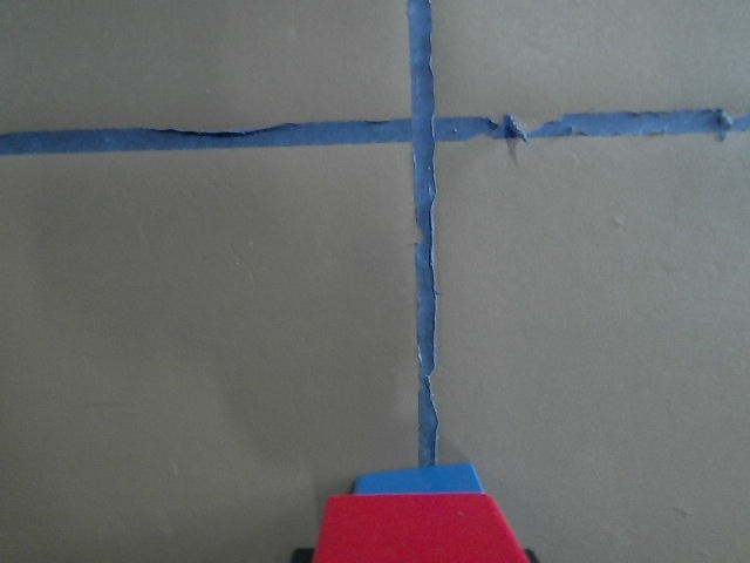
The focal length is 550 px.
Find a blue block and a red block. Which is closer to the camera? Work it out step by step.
Blue block: at (459, 477), depth ≈ 22.0 cm
Red block: at (368, 528), depth ≈ 15.8 cm
Comparison: 15.8 < 22.0
Closer: red block
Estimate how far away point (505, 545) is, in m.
0.150
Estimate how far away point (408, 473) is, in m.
0.229
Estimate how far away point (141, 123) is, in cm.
23.2
